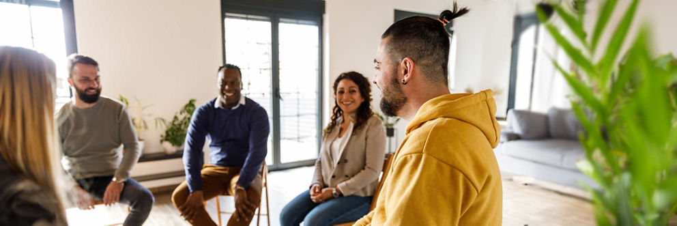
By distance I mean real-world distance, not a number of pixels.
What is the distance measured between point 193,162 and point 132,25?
2007 millimetres

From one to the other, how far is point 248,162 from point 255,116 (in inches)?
13.9

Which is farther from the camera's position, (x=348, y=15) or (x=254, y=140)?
(x=348, y=15)

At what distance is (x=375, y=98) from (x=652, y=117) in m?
5.00

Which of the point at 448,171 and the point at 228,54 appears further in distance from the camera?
the point at 228,54

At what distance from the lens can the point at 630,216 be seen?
31cm

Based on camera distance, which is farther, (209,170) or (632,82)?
(209,170)

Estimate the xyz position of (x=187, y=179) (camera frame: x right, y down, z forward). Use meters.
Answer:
(-0.99, 0.43, 2.22)

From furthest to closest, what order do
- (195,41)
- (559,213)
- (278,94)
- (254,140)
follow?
(278,94), (195,41), (559,213), (254,140)

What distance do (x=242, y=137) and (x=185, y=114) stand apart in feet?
5.55

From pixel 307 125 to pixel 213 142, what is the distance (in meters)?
2.37

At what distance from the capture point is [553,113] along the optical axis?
3.86 meters

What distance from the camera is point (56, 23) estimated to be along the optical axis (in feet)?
10.4

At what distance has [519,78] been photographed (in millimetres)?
1818

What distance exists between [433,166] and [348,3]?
4270 mm

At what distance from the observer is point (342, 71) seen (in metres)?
4.79

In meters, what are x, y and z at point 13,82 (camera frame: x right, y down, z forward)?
(-0.96, -0.09, 1.00)

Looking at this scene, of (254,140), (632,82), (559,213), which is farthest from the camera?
(559,213)

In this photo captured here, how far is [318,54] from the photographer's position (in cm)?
472

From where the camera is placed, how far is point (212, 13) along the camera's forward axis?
3.82 meters

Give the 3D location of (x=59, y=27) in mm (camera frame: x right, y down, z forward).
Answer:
(-2632, -804, 3199)

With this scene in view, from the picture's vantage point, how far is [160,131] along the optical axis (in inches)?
145

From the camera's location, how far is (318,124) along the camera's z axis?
4863 millimetres
